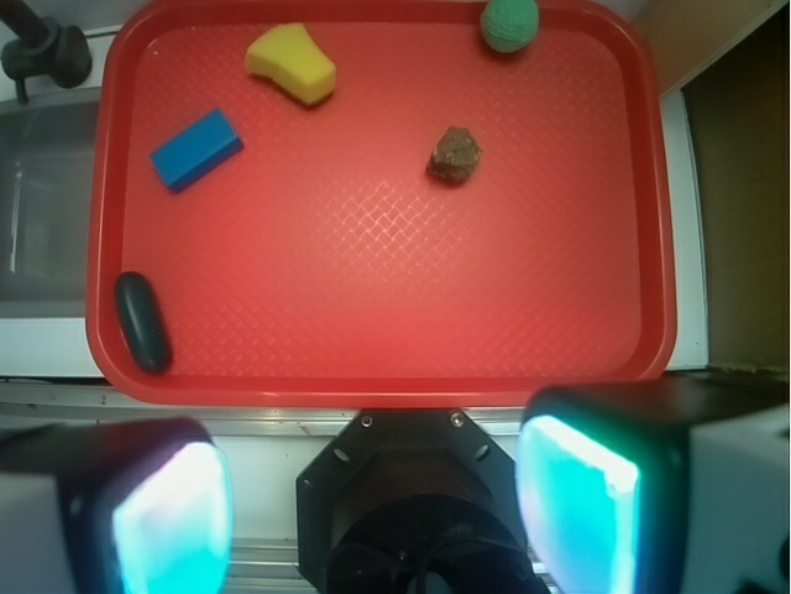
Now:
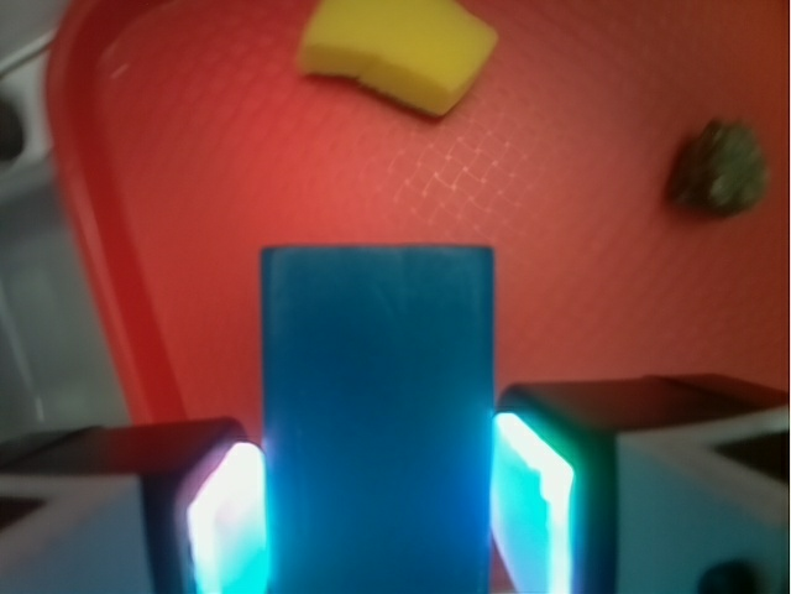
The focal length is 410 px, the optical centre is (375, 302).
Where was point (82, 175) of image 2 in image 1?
[114, 96]
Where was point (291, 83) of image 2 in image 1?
[240, 78]
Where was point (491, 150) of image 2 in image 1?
[336, 130]
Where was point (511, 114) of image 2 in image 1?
[349, 114]
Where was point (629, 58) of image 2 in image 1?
[419, 99]
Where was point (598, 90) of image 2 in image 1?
[399, 112]
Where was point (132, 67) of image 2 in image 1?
[161, 53]
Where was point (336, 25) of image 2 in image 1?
[263, 48]
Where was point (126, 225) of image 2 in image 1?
[128, 130]
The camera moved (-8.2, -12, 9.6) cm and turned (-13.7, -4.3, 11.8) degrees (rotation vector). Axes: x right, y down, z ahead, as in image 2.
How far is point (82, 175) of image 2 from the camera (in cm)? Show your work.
In image 1: (114, 96)
Lens distortion: too large to triangulate
Depth ≈ 15.5 cm
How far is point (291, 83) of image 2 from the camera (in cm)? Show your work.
In image 1: (240, 78)
Lens distortion: too large to triangulate
Depth ≈ 15.1 cm
